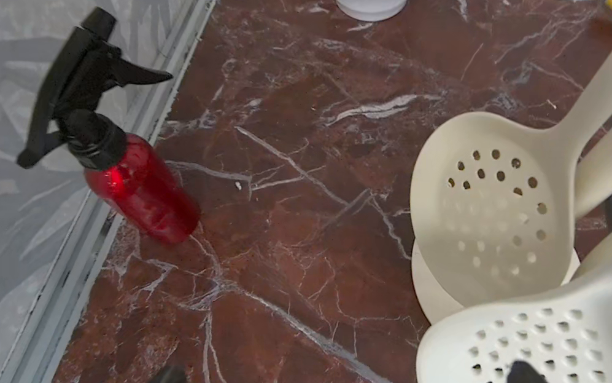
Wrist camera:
**Question:** Compared to the red spray bottle near 139,180, how much farther from the lens is pixel 251,124? A rough figure will do. Say it as you would aloud.
**Answer:** twelve centimetres

**Question:** Compared to pixel 549,366, how much farther from the lens is pixel 65,108? A rough figure will do. Say it as you would aloud.
**Answer:** seven centimetres

**Question:** distance from camera to pixel 67,23? A rough figure will do. Say it as you would aloud.
**Answer:** forty-one centimetres

**Question:** the depth at pixel 369,145? A rough figure will do. Say it as you would aloud.
**Answer:** forty centimetres

